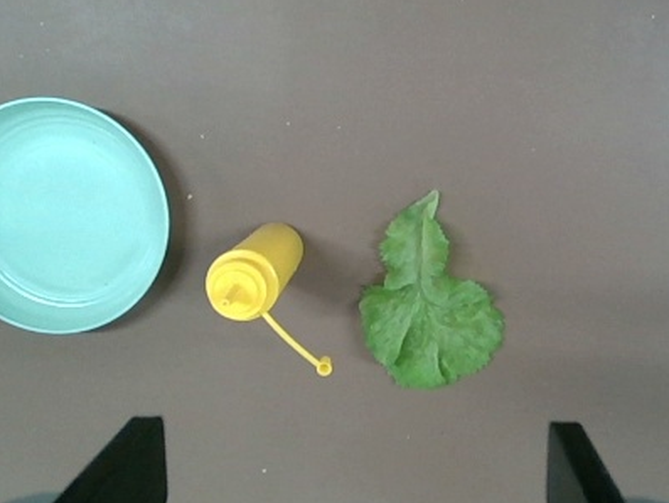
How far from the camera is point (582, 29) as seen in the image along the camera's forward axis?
509 millimetres

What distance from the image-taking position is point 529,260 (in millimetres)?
552

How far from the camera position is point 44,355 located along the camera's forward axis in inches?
24.42

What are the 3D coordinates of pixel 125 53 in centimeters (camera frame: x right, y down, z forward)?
(-17.5, -16.8, 55.8)

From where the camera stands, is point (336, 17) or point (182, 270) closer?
point (336, 17)

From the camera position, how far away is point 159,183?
1.803 feet

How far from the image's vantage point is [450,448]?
594mm

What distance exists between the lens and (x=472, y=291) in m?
0.548

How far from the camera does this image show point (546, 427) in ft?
1.902

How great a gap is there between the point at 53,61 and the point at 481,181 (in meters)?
0.377

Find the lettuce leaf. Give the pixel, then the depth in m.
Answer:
(433,306), 0.556 m

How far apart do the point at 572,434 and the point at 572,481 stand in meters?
0.014

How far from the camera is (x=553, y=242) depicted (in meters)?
0.547

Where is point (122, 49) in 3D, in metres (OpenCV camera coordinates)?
(-0.178, -0.171, 0.558)

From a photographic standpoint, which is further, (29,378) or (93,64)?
(29,378)

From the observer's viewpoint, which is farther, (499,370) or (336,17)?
(499,370)

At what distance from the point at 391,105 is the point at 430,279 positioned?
15.0 centimetres

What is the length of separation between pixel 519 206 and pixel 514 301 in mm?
83
